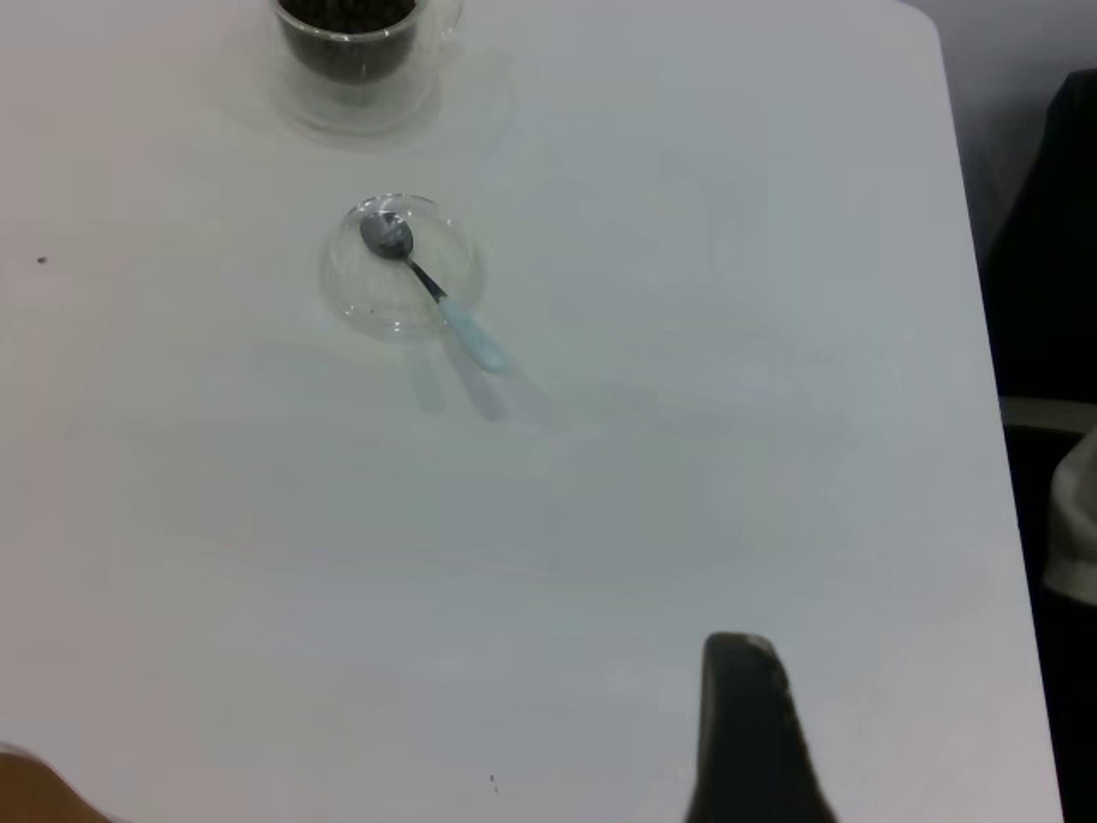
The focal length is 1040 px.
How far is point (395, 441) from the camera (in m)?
0.512
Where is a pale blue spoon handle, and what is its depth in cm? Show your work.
Location: (477, 343)
Edges: (439, 301), (502, 371)
Size in the image = sqrt((502 - 439)^2 + (371 - 301)^2) = 94 px
True size ≈ 5.3 cm
Depth = focal length * true size / size in the image = 1040 * 5.3 / 94 = 58.6 cm
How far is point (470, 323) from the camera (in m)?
0.552
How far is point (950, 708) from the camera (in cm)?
47.8
